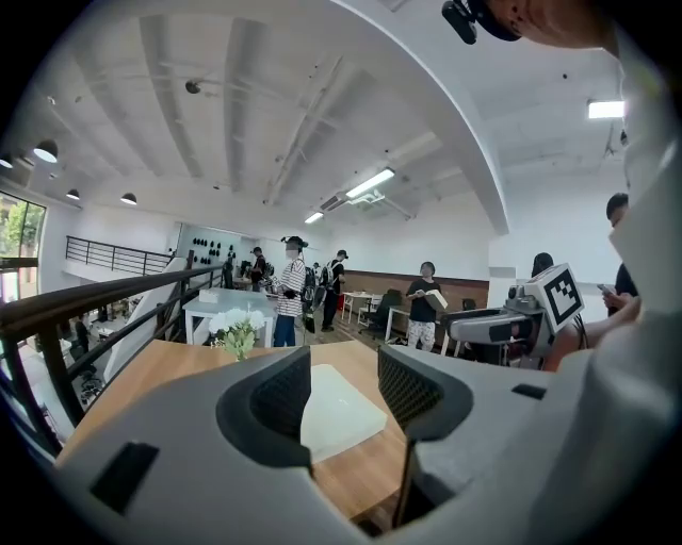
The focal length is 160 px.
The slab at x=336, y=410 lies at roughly 37.5 cm from the camera.
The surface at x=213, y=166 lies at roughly 337.8 cm from the camera.
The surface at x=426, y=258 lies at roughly 327.0 cm from the camera.
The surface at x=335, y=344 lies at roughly 98.2 cm from the camera.
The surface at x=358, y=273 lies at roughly 517.3 cm from the camera.
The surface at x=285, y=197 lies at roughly 497.8 cm from the camera.
